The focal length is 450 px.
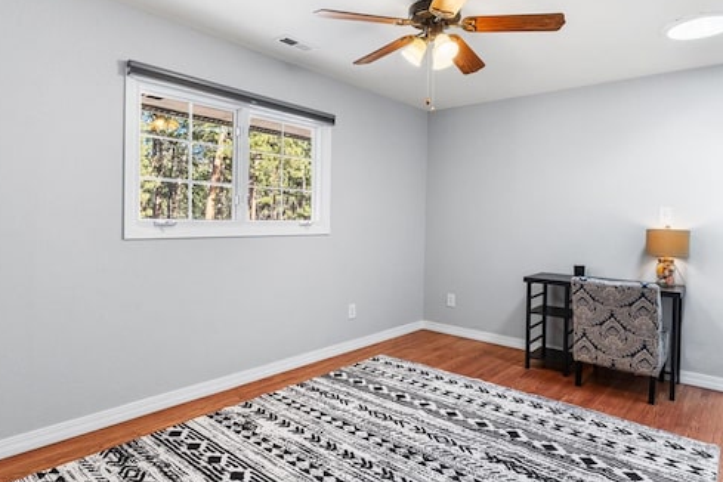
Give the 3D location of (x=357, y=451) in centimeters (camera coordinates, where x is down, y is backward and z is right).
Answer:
(108, -235, -2)

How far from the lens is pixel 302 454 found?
2.32 meters

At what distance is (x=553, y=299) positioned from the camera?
13.2ft

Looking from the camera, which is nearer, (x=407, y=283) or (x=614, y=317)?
(x=614, y=317)

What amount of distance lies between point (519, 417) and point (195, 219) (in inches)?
95.9

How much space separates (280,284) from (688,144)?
3.34 m

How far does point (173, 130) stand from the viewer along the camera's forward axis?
2.95 meters

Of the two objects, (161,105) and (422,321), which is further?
(422,321)

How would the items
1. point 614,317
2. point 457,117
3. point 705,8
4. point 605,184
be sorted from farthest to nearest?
1. point 457,117
2. point 605,184
3. point 614,317
4. point 705,8

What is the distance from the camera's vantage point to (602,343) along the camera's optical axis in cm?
309

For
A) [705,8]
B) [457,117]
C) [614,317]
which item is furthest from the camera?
[457,117]

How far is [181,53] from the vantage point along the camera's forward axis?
288cm

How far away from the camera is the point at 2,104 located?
2.24m

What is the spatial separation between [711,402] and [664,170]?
1.72m

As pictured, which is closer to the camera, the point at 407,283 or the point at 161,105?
the point at 161,105

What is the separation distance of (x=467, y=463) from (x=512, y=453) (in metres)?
0.27

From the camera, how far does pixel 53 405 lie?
8.10 ft

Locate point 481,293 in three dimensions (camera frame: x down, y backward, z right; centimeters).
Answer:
(53, -453, 122)

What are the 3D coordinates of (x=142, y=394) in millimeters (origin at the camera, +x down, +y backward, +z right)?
(921, -2818, -1318)

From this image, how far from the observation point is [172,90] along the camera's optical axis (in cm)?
289

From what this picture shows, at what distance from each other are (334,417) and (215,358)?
0.98 meters

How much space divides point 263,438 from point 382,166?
2.71 metres

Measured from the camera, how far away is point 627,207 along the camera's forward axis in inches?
143
